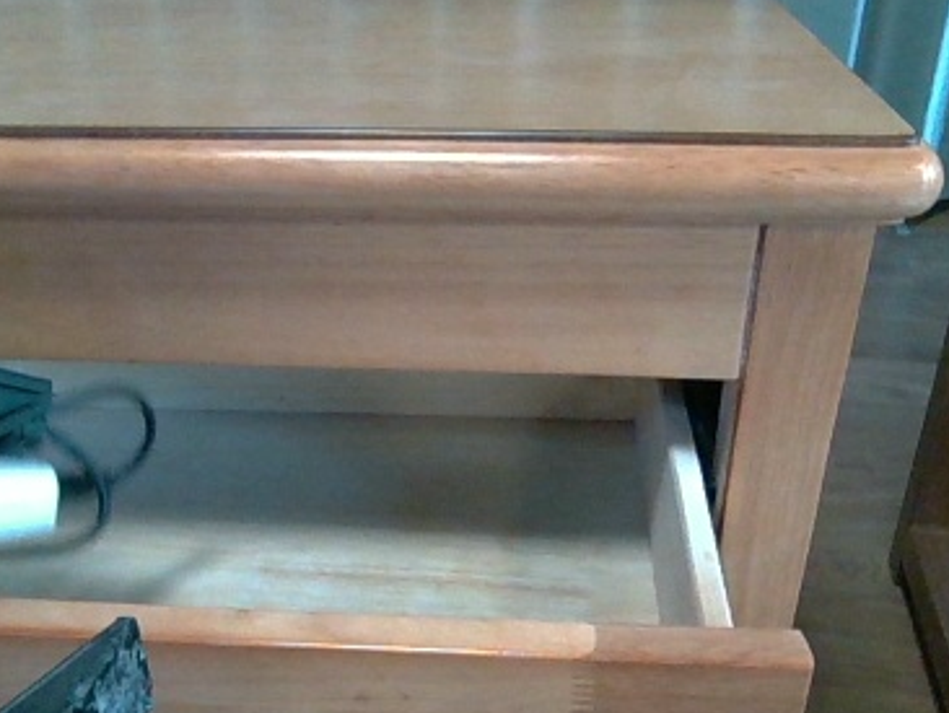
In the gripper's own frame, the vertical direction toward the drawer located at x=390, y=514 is down.
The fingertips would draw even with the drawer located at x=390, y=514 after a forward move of 0.32 meters.
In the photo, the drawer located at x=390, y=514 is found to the left of the gripper.
